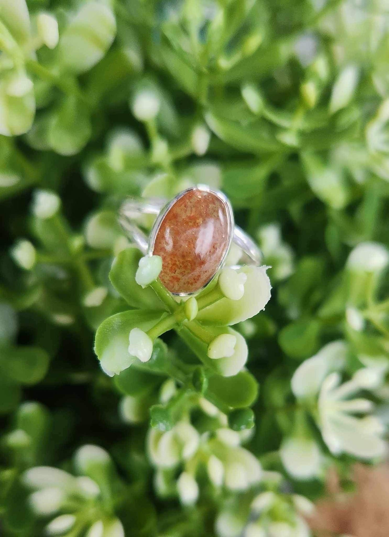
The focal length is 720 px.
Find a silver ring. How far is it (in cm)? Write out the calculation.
Position in the image: (188, 236)
Edge pixels: (119, 215), (260, 259)
Size in pixels = sqrt((260 - 119)**2 + (259 - 215)**2) = 148 px
Actual size ~ 1.9 cm
Depth = focal length * actual size / size in pixels = 720 * 1.9 / 148 = 9.2 cm
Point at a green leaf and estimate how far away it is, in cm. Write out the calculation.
Position in the image: (244, 135)
Edge pixels: (206, 122), (284, 147)
Size in pixels = sqrt((284 - 206)**2 + (147 - 122)**2) = 82 px
Actual size ~ 1.2 cm
Depth = focal length * actual size / size in pixels = 720 * 1.2 / 82 = 10.5 cm
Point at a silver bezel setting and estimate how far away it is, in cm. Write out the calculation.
Position in the image: (169, 207)
Edge pixels: (179, 295), (205, 184)
Size in pixels = sqrt((205 - 179)**2 + (295 - 184)**2) = 114 px
Actual size ~ 1.5 cm
Depth = focal length * actual size / size in pixels = 720 * 1.5 / 114 = 9.5 cm
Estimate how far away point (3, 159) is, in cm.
10.7
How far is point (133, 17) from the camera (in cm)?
11.5
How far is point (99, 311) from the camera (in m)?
0.107
